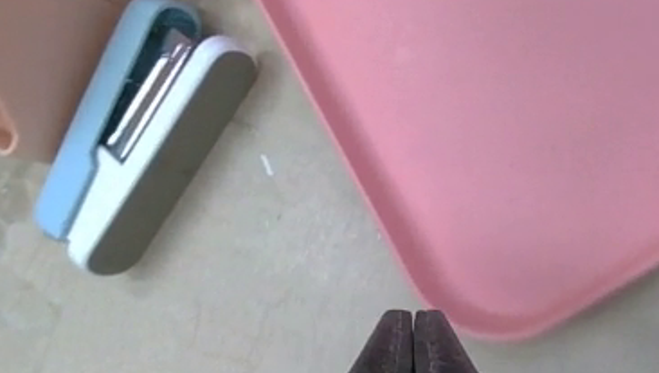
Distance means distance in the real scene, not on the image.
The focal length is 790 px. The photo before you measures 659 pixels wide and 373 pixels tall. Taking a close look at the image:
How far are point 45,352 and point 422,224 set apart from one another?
17.8cm

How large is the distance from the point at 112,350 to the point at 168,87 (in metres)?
0.111

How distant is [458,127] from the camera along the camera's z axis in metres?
0.269

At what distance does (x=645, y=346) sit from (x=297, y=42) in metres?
0.165

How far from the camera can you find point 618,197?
240 millimetres

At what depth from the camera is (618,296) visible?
0.777 ft

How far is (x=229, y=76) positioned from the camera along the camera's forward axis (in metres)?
0.299

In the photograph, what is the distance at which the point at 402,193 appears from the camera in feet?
0.903

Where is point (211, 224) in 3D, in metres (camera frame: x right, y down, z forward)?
(-0.045, 0.015, 0.312)

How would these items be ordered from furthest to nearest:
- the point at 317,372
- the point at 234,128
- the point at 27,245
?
the point at 27,245
the point at 234,128
the point at 317,372

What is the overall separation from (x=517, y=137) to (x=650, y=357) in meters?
0.083

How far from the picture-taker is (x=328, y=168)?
292mm

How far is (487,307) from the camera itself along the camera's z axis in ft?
0.834

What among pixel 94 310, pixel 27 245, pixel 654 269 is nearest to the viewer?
pixel 654 269

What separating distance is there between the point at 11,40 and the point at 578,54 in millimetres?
197

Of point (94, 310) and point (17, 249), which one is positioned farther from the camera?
point (17, 249)

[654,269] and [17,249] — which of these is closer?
[654,269]

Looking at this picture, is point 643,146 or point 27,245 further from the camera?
point 27,245

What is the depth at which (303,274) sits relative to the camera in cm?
29.0

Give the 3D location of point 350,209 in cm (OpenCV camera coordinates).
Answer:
(0.8, 0.9, 28.6)

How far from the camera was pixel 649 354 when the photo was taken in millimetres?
230

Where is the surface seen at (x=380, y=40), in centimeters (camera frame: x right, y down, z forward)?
(1.9, -5.2, 28.8)

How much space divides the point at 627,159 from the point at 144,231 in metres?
0.185
